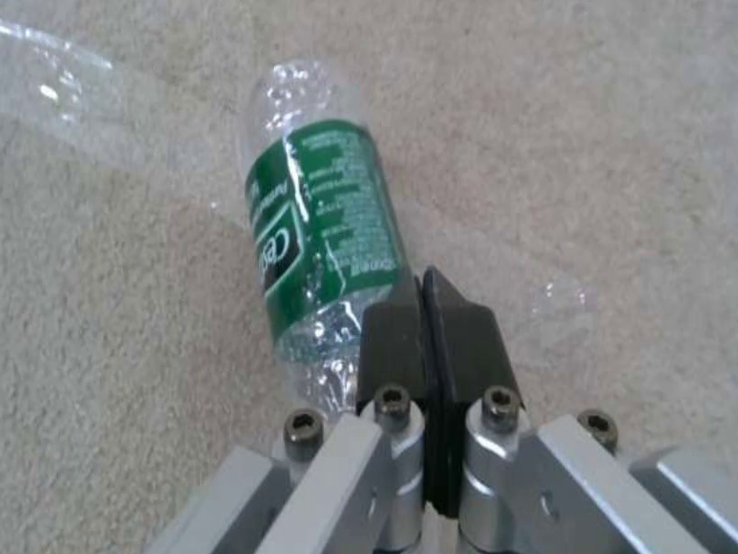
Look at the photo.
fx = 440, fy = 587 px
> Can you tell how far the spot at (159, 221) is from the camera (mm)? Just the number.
223
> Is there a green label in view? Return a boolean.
True
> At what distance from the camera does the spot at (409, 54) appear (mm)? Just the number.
268
